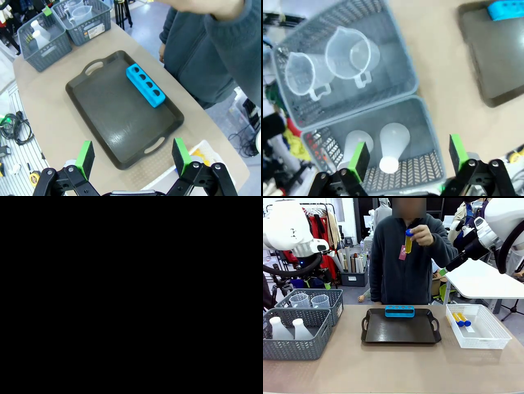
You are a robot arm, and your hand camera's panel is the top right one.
Tell me the distance from the viewpoint to the spot at column 363, row 75.
Approximately 37.8 centimetres.
Tell me the distance from the viewpoint to the spot at column 361, row 133.
Approximately 40.6 centimetres.
Tell me the distance from the viewpoint to the spot at column 390, row 72.
Approximately 37.4 centimetres.
